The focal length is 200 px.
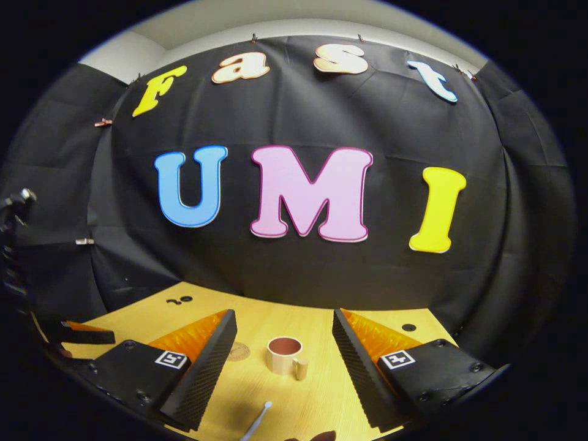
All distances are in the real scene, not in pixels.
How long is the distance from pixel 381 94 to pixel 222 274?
941mm

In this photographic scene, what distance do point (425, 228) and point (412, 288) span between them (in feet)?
0.804

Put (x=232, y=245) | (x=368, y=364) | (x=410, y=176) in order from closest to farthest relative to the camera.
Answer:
1. (x=368, y=364)
2. (x=410, y=176)
3. (x=232, y=245)

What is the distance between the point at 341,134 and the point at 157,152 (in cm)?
68.1

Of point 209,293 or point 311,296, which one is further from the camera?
point 209,293

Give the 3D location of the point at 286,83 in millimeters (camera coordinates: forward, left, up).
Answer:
(523, 16, 540)

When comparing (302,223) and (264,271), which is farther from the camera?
(264,271)

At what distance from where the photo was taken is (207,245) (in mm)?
659

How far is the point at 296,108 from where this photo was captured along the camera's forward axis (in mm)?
533

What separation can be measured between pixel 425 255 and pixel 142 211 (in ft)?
3.631

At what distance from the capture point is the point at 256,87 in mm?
535

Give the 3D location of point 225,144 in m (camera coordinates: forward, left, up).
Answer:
(0.572, 0.222, 0.284)

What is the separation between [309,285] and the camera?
2.072 feet

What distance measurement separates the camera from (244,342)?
1.438 ft

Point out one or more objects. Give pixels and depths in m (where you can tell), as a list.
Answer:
- toothbrush (257, 422)
- coaster (239, 351): 0.396 m
- cup (283, 355): 0.313 m

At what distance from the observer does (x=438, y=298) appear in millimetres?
547

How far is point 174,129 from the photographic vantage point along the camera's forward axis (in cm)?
57.4

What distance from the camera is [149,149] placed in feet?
1.933
